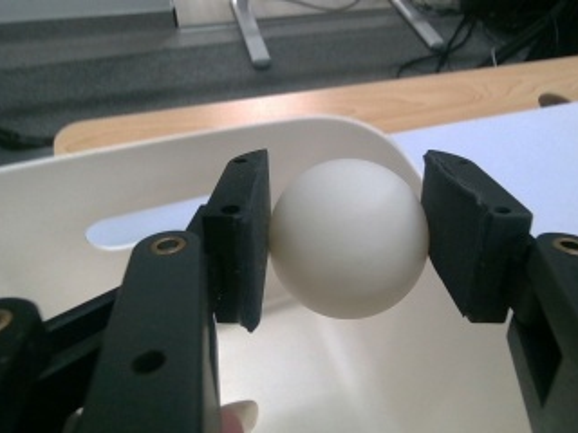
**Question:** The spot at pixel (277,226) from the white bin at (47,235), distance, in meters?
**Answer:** It's about 0.111 m.

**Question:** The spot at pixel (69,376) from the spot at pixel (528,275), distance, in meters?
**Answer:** It's about 0.086 m.

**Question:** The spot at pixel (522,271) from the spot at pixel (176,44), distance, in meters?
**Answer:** It's about 1.723 m.

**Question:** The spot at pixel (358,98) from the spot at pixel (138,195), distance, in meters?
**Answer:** It's about 0.329 m.

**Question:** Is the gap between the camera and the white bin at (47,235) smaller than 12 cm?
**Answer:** no

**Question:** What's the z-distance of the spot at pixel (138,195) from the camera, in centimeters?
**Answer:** 16.5 cm from the camera.

